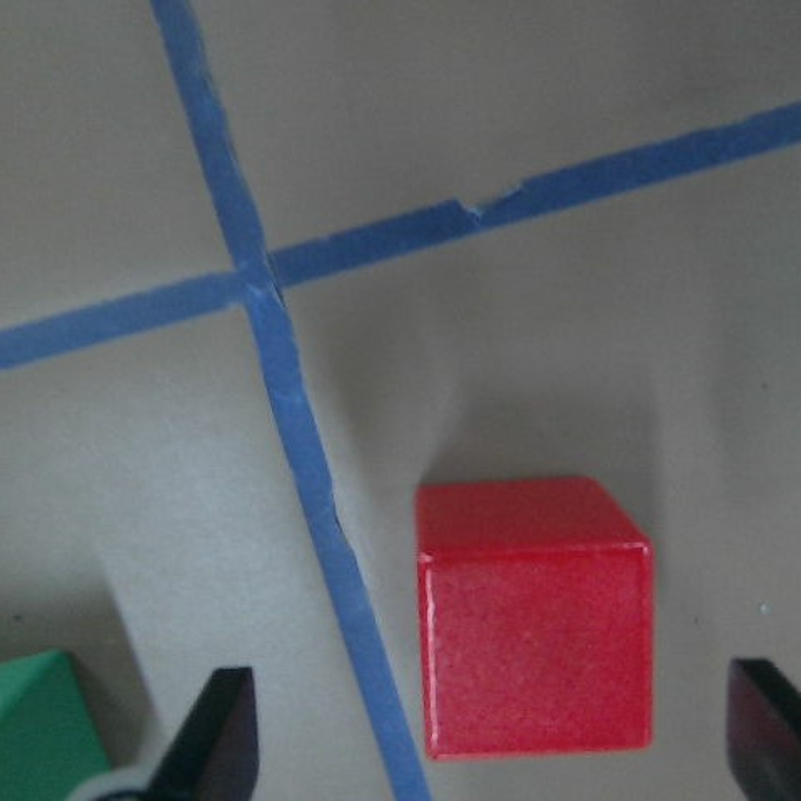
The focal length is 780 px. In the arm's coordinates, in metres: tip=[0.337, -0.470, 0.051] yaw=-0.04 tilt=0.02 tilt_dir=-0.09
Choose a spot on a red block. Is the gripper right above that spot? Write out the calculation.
Red block: pixel (534, 616)
Spot straight below the gripper: (485, 675)
Error right in the image ≈ 0.011 m
Error up in the image ≈ 0.012 m
Image right, in the arm's axes = (cos(yaw), sin(yaw)) = (cos(-0.04), sin(-0.04)) = (0.999, -0.040)
Image up, in the arm's axes = (-sin(yaw), cos(yaw)) = (0.040, 0.999)
Move = error right * image right + error up * image up = 0.011 * (0.999, -0.040) + 0.012 * (0.040, 0.999) = (0.011, 0.012) m
New position = tip + move = (0.337, -0.470) + (0.011, 0.012) = (0.348, -0.458) m
Distance to move = sqrt(0.011^2 + 0.012^2) = 0.016 m
Lined up (within 0.02 m)? 0.016 < 0.02, so yes
